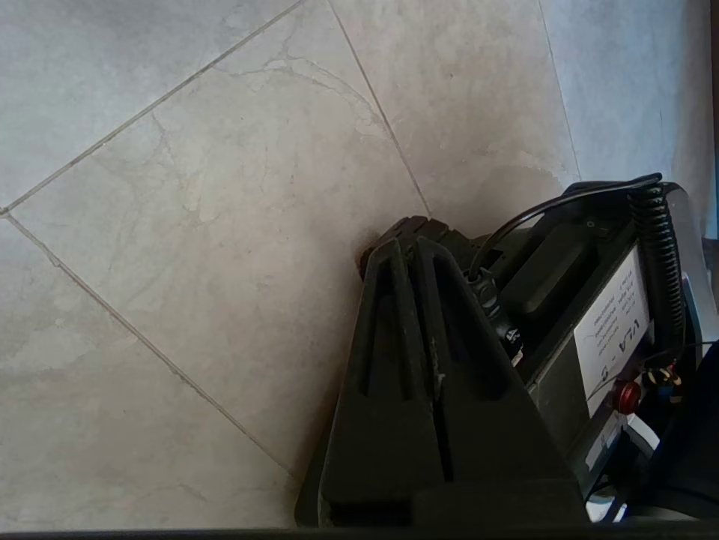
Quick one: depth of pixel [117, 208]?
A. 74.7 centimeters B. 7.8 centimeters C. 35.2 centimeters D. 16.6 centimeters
C
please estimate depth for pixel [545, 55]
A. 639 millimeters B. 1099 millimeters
A
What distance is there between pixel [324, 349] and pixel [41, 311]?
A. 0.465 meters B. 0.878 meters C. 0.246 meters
C
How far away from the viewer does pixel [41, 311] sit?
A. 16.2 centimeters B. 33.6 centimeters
B
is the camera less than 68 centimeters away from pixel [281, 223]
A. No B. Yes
B
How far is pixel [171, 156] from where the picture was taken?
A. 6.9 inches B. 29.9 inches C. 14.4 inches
C
